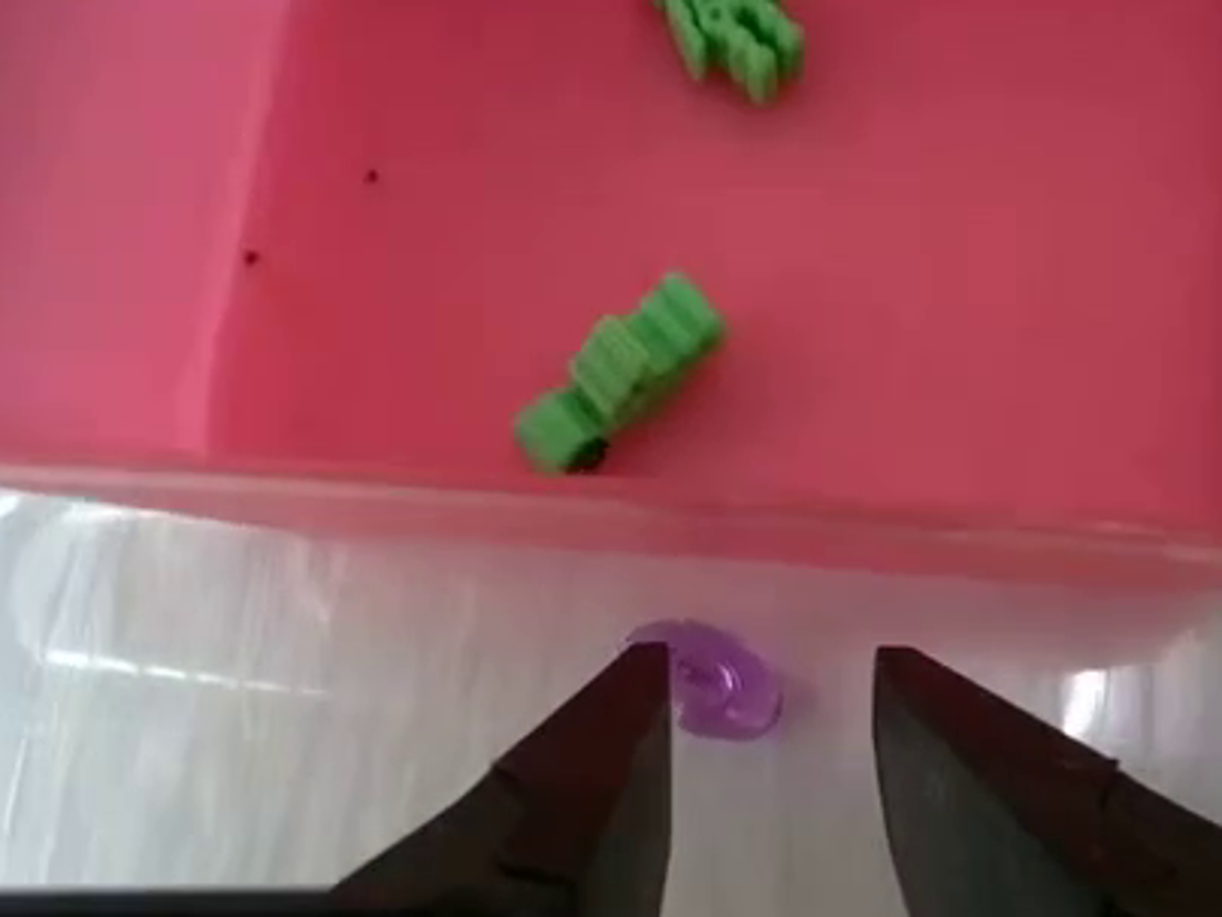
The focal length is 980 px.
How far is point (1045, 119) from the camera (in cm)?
15.2
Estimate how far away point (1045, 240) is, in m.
0.149
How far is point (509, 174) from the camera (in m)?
0.161
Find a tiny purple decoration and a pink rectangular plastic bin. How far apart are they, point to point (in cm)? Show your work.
Tiny purple decoration: at (727, 703), depth ≈ 13.9 cm
Pink rectangular plastic bin: at (1156, 246), depth ≈ 14.7 cm
Difference in the image plane ≈ 9.4 cm
Depth difference = 14.7 − 13.9 = 0.8 cm
Distance = √(difference in the image plane² + depth difference²) = √(9.4² + 0.8²) = 9.4 cm
